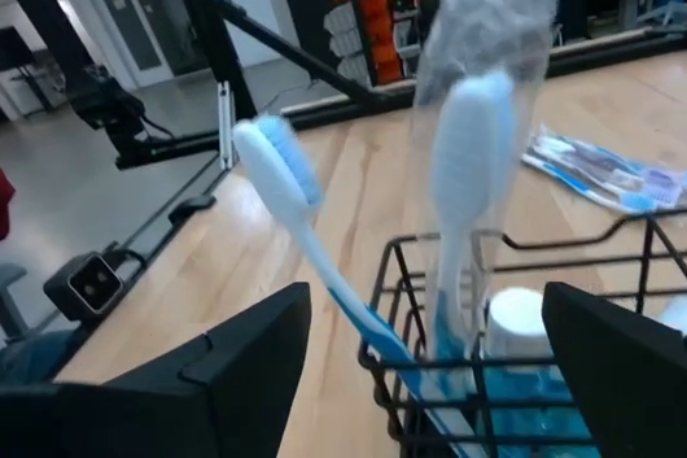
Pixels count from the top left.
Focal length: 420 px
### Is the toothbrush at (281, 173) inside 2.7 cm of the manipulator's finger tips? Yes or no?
no

